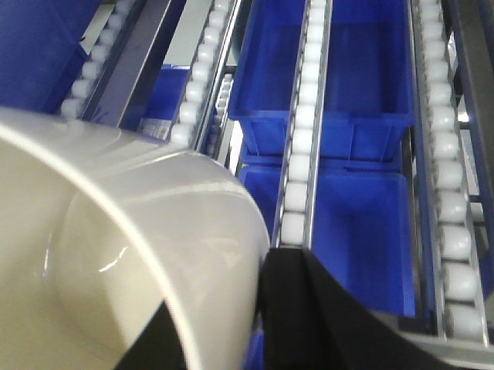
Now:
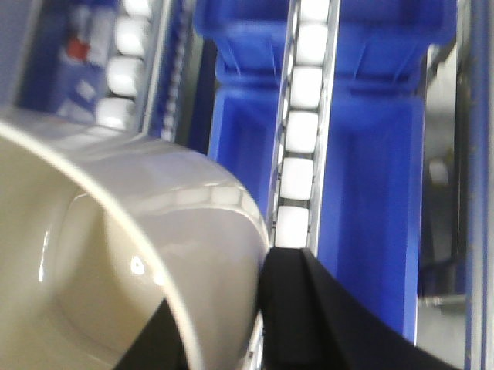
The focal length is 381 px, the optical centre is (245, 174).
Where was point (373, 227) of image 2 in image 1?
[377, 294]
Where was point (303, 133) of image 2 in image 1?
[302, 145]
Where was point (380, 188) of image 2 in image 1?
[380, 258]
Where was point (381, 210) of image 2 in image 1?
[383, 277]
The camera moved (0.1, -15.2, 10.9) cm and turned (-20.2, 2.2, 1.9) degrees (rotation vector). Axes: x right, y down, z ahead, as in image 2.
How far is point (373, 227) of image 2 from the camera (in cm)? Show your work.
Same point in image 1: (377, 294)
Lens distortion: small
Without the rotation = (377, 294) rotated by (20.2, -2.2, -1.9) degrees = (357, 151)
Parallax in y = 151 - 227 = -76 px
Pixels from centre = 151 - 174 = -23 px
Depth = (focal length * move down - pixels from centre * move ahead) / parallax = (381 * (-15.2) - (-23) * 10.9) / (-76) = (-5791.2 - (-250.7)) / (-76) = -5540.5 / (-76) = 72.9 cm
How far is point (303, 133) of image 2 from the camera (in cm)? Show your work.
Same point in image 1: (302, 145)
Lens distortion: small
Without the rotation = (302, 145) rotated by (20.2, -2.2, -1.9) degrees = (288, -1)
Parallax in y = -1 - 133 = -134 px
Pixels from centre = -1 - 174 = -175 px
Depth = (focal length * move down - pixels from centre * move ahead) / parallax = (381 * (-15.2) - (-175) * 10.9) / (-134) = (-5791.2 - (-1907.5)) / (-134) = -3883.7 / (-134) = 29.0 cm
